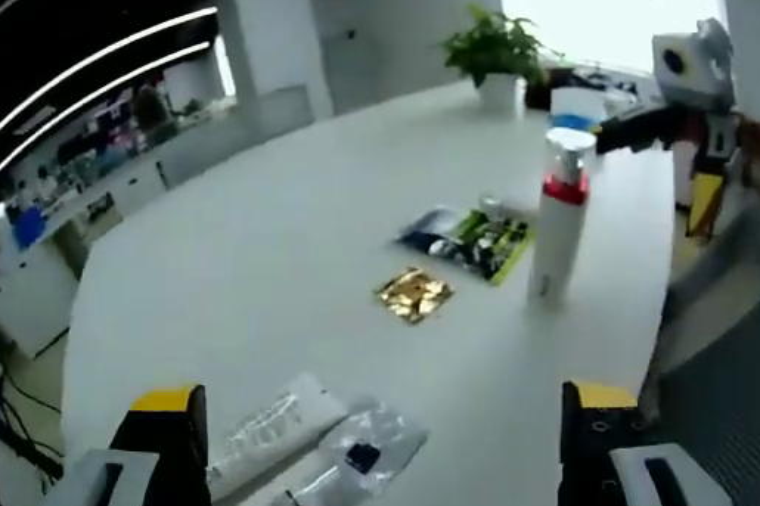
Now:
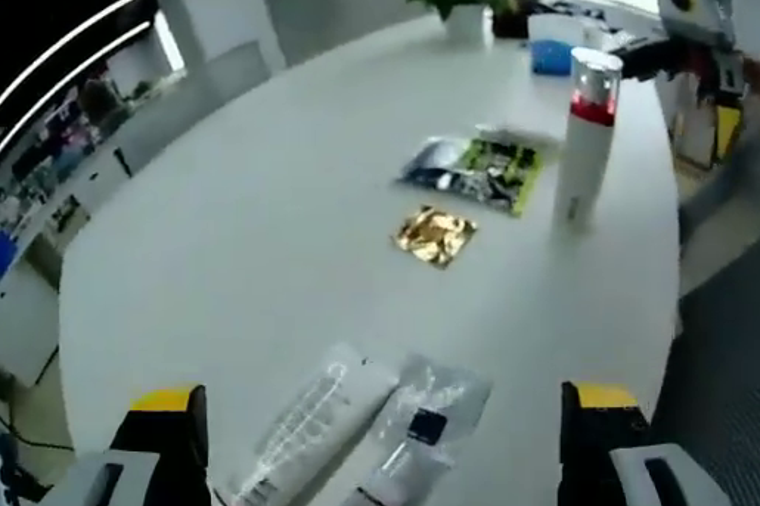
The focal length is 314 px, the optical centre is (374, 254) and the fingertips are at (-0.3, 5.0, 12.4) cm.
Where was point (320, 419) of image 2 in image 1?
[273, 429]
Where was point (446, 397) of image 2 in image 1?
[385, 435]
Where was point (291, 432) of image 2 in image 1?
[246, 434]
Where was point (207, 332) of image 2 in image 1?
[202, 343]
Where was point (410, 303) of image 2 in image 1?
[377, 351]
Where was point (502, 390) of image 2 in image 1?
[439, 439]
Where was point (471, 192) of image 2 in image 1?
[458, 259]
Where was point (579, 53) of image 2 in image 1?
[554, 134]
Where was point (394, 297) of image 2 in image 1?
[364, 344]
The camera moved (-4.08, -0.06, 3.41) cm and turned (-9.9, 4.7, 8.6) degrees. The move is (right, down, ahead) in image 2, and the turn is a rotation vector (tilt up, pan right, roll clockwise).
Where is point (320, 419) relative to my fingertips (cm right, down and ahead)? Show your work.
Same point in image 1: (273, 429)
Lens distortion: too large to triangulate
Estimated depth ≈ 18.6 cm
Right of the camera ≈ -3.6 cm
Down from the camera ≈ 11.0 cm
Offset = (right, down, depth) - fingertips = (-3.6, 11.0, 18.6) - (-0.3, 5.0, 12.4) = (-3.3, 6.0, 6.2) cm
Would closing now pinch that exact spot? no
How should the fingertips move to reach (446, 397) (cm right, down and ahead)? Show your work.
Same point in image 1: (385, 435)
Lens distortion: noticeable, but triangulation still works here
Corrected for the turn = (385, 435) rotated by (9.9, -4.7, -8.6) degrees = (380, 367)
Disparity in x = 380 - 446 = -66 px
Pixels from centre = 380 - 374 = 6 px
Depth = (focal length × move right - pixels from centre × move ahead) / disparity = (314 × (-4.08) - 6 × 3.41) / (-66) = (-1281.12 - 20.46) / (-66) = -1301.58 / (-66) = 19.7 cm
Right of the camera ≈ 5.0 cm
Down from the camera ≈ 9.9 cm
Offset = (right, down, depth) - fingertips = (5.0, 9.9, 19.7) - (-0.3, 5.0, 12.4) = (5.3, 4.9, 7.3) cm
Would closing now pinch that exact spot? no
